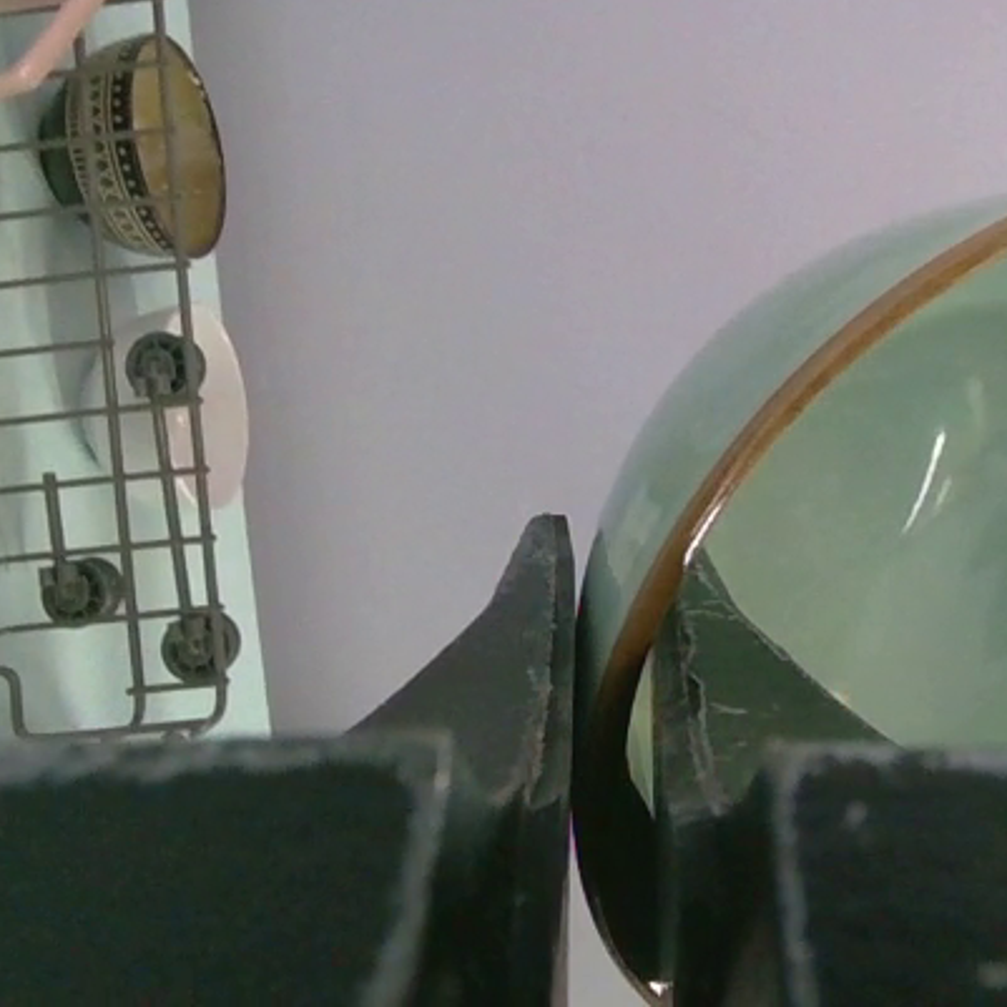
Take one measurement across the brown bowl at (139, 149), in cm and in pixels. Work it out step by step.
True size ≈ 9.9 cm
Edge pixels: (131, 38), (131, 249)
Size in the image = 249 - 38 = 211 px
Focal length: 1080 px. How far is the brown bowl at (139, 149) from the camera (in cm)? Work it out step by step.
Depth = focal length × true size / size in the image = 1080 × 9.9 / 211 = 50.7 cm
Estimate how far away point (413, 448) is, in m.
0.825
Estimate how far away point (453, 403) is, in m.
0.824
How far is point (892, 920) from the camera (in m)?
0.030
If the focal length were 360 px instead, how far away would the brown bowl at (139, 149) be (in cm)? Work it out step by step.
Depth = focal length × true size / size in the image = 360 × 9.9 / 211 = 16.9 cm
